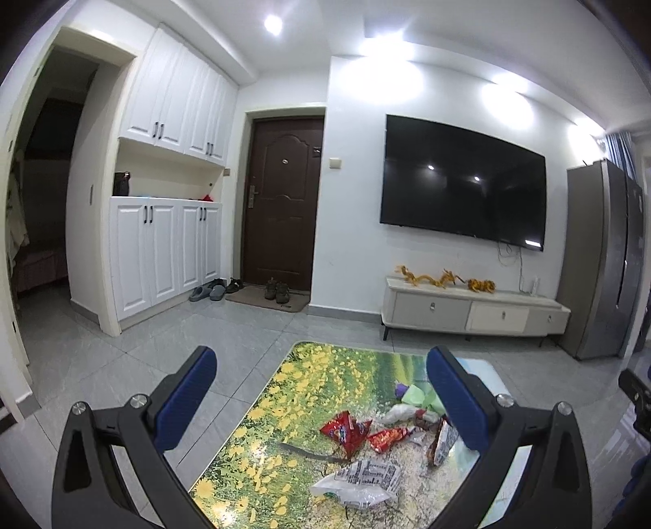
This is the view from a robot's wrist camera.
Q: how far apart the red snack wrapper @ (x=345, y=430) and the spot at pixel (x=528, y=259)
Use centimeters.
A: About 228.1 cm apart.
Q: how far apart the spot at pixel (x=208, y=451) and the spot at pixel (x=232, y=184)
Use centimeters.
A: About 244.7 cm apart.
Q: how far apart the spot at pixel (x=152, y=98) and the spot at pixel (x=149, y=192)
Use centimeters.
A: About 81.6 cm apart.
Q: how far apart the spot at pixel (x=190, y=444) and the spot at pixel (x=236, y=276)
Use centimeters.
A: About 219.6 cm apart.
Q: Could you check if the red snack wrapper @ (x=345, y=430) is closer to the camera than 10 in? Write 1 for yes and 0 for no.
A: 0
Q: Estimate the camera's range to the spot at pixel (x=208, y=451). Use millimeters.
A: About 681 mm from the camera.
